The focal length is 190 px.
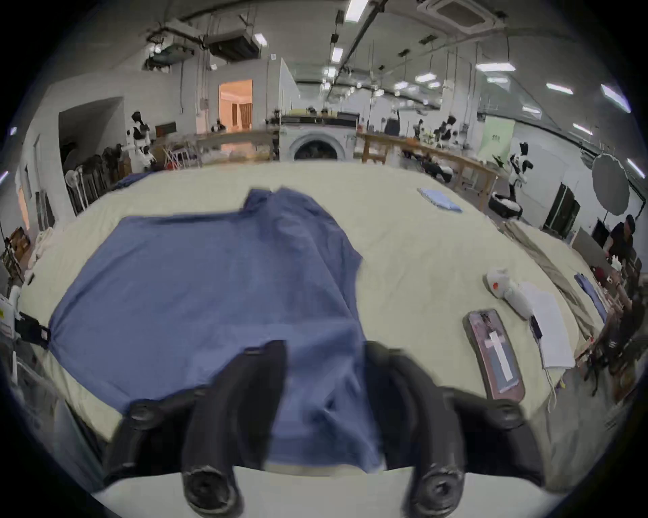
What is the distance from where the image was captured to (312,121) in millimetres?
1205

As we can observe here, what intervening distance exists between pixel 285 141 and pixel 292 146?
0.075m

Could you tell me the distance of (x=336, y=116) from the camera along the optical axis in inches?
47.57

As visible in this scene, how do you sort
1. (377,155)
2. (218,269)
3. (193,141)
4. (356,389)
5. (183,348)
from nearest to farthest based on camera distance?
(356,389) < (183,348) < (218,269) < (193,141) < (377,155)

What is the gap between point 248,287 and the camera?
26.9 centimetres

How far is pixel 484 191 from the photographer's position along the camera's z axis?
1.703m

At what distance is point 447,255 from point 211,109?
7.264 m

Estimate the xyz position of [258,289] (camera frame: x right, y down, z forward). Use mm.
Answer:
(-96, 44, 269)

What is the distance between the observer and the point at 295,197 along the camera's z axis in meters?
0.421

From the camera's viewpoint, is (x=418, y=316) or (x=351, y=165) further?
(x=351, y=165)

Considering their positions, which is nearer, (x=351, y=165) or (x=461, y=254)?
(x=461, y=254)

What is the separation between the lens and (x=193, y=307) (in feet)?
0.753

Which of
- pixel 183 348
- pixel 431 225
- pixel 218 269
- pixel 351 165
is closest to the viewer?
pixel 183 348

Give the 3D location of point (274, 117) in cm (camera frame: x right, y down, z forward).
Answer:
(-71.3, -205.5, 224.8)

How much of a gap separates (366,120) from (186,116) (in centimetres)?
669.5

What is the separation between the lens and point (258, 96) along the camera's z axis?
4269mm

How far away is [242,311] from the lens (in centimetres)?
23.7

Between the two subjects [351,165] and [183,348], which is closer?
[183,348]

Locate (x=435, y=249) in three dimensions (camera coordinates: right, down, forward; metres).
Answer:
(0.243, -0.022, 0.375)

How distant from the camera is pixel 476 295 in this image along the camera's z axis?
0.275 metres

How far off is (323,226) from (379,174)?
59.1cm

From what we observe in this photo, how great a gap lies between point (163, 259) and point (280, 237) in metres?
0.246

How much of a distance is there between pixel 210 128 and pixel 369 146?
6090mm
